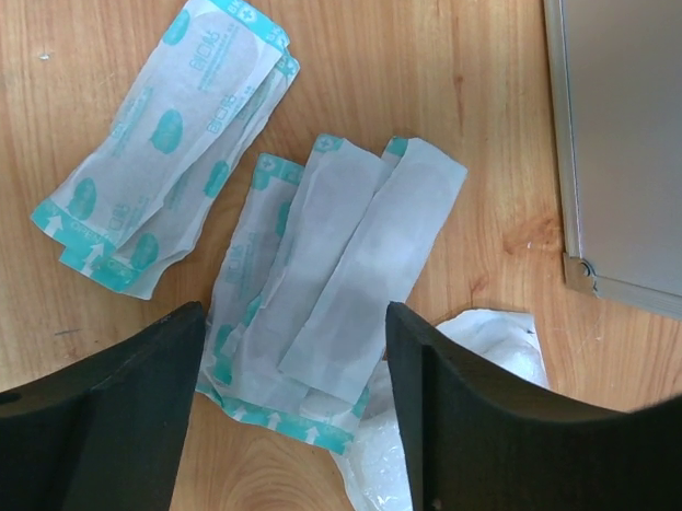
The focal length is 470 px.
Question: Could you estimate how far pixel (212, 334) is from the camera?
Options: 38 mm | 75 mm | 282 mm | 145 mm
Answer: 145 mm

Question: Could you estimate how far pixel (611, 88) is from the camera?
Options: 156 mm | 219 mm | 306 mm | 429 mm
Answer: 156 mm

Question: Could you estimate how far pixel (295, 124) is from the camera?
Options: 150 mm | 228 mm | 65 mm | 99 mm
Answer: 150 mm

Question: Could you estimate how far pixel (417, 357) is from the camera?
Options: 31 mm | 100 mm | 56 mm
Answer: 100 mm

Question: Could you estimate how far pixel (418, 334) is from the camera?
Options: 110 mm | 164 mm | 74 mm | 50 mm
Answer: 110 mm

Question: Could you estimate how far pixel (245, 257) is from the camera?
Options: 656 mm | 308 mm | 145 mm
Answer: 145 mm

